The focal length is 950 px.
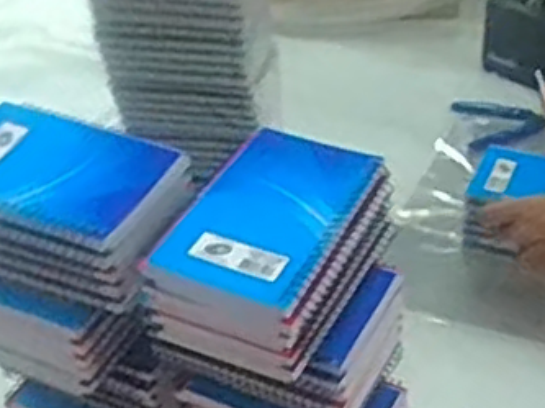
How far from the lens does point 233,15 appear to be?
2.672 feet

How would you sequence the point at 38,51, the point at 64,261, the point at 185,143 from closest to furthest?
1. the point at 64,261
2. the point at 185,143
3. the point at 38,51

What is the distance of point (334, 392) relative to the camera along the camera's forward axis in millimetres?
538

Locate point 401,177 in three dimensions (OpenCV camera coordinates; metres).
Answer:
(0.145, -0.029, 1.065)

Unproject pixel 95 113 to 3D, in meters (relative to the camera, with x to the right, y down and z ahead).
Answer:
(-0.208, -0.106, 1.202)

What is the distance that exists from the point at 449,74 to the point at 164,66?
1.451 ft

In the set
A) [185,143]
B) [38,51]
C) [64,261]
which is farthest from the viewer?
[38,51]

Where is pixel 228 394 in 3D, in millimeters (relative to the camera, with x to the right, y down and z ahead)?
(-26, 115, 578)

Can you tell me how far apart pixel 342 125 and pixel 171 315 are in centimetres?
63.6

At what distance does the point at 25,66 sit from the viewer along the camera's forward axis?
128.7 cm

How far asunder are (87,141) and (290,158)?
124 millimetres

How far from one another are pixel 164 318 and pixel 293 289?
83 mm

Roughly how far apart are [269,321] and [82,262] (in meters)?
0.12

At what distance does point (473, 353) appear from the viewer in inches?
32.32

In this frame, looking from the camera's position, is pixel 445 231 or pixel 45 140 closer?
pixel 45 140

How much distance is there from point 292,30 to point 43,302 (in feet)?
2.38

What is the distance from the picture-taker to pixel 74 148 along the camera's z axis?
59.0cm

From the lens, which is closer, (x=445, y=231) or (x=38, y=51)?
(x=445, y=231)

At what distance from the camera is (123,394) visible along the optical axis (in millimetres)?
624

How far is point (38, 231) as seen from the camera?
1.799 feet

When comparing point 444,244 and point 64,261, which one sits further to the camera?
point 444,244

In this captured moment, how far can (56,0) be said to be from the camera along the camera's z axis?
1.37 meters

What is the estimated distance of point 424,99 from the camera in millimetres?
1171
